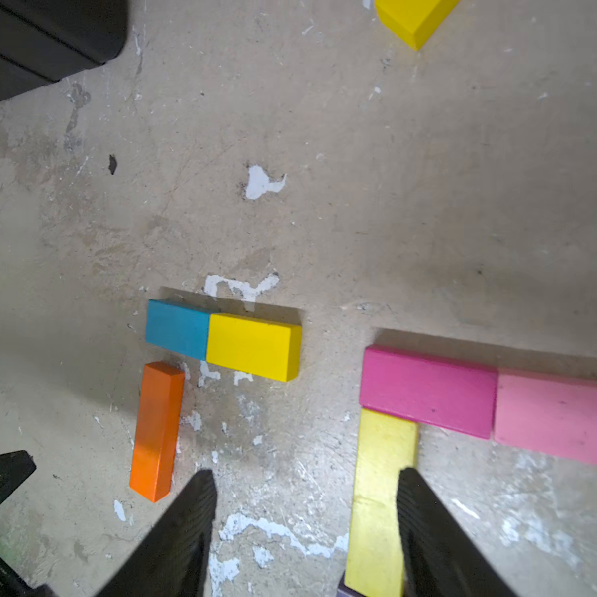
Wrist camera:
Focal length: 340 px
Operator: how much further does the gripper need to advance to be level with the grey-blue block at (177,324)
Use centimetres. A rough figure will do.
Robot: Roughly 14 cm
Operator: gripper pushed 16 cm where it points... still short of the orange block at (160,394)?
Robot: Nope
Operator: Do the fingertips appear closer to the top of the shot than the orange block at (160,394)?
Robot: Nope
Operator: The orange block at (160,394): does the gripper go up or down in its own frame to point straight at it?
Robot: Down
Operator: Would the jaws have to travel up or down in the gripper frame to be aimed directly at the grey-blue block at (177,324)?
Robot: Down
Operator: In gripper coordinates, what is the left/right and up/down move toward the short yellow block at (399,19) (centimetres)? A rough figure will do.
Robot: Right by 5 cm, up by 13 cm
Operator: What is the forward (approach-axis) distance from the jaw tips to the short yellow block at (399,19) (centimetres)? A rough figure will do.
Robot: Roughly 14 cm
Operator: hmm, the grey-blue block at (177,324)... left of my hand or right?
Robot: Left
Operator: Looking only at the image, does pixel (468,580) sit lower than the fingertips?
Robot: Yep
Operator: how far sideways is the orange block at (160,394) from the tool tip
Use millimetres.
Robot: Left by 102 mm
